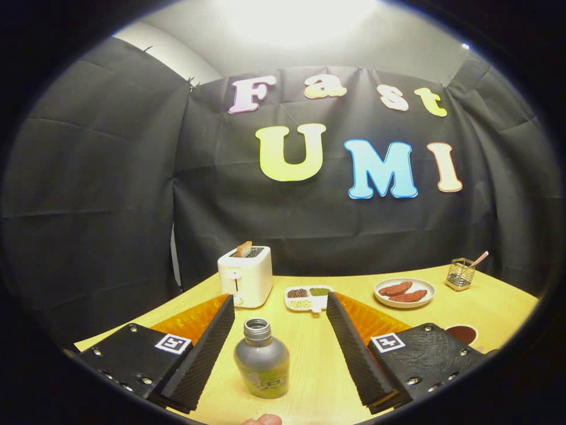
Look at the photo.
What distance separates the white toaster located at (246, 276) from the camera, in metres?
0.44 metres.

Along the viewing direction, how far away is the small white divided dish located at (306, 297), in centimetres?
51 centimetres.

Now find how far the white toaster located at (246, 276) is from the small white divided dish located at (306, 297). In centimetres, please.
20 centimetres.

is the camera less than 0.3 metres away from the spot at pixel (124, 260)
No.

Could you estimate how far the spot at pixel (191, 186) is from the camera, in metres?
0.84 metres.

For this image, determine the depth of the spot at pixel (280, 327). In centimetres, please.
37 centimetres.

